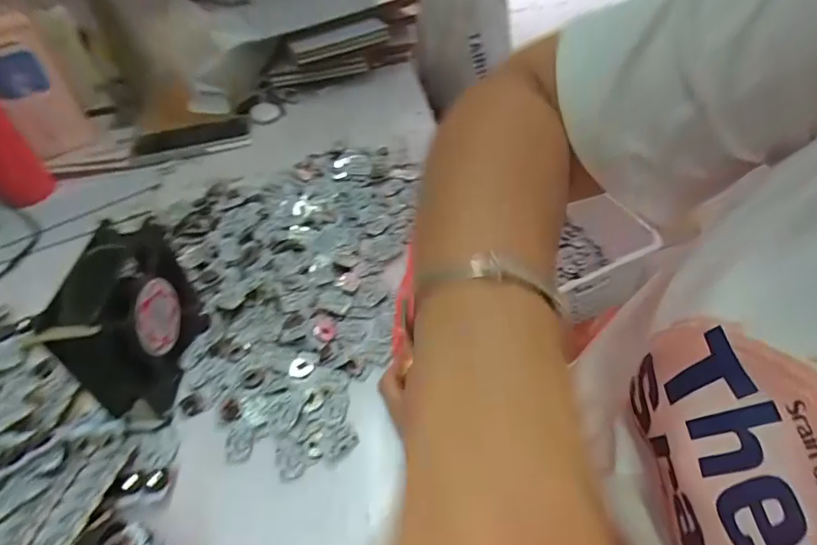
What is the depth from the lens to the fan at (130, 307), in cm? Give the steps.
Opposite edges: (164, 231), (68, 370)
Real span across the line of sight ≈ 13.4 cm
Span in the image = sqrt((164 - 68)^2 + (370 - 231)^2) = 169 px
Focal length ≈ 500 px
Distance from the camera = focal length * real span / span in the image = 500 * 13.4 / 169 = 39.6 cm
